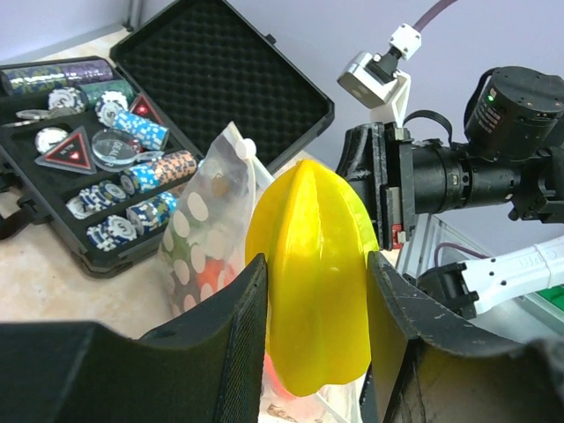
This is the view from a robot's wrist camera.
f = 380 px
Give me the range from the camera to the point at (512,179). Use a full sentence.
Relative to the camera, the point at (512,179) sits at a depth of 31 centimeters.
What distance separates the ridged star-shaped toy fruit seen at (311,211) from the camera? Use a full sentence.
Along the camera's viewing axis, the ridged star-shaped toy fruit seen at (311,211) is 14 centimeters out.
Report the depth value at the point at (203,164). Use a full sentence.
The distance between the lens and the point at (203,164) is 35 centimeters.
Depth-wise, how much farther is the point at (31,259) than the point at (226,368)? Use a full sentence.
Along the optical axis, the point at (31,259) lies beyond the point at (226,368) by 40 centimeters.
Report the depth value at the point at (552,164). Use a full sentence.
Seen from the camera, the point at (552,164) lies at a depth of 29 centimeters.
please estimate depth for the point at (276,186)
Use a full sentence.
Seen from the camera, the point at (276,186) lies at a depth of 16 centimeters.
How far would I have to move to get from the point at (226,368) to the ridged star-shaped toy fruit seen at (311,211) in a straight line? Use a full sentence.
The direct distance between the point at (226,368) and the ridged star-shaped toy fruit seen at (311,211) works out to 8 centimeters.
